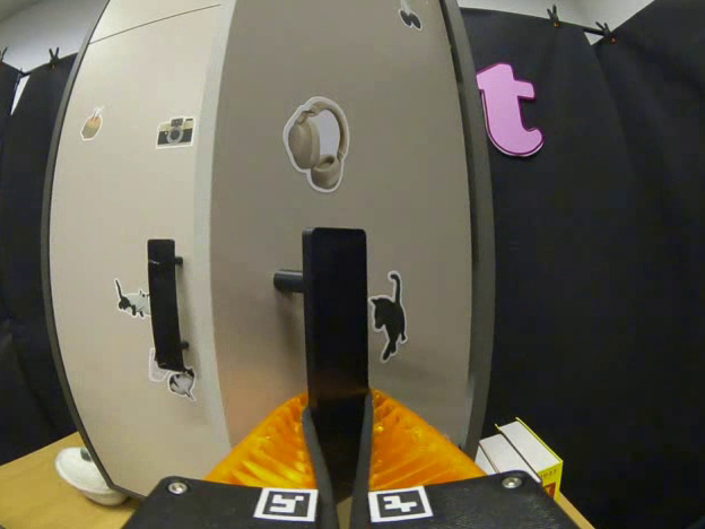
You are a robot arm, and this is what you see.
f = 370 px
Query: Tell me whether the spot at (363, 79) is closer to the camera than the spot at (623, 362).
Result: yes
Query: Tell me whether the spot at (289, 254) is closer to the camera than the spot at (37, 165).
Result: yes
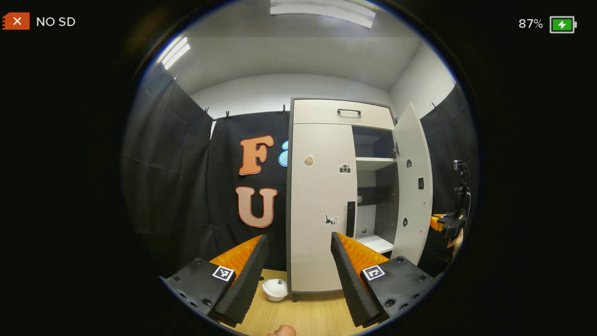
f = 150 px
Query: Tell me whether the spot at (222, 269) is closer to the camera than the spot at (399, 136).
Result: yes
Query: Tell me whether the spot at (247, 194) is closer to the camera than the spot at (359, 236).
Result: no
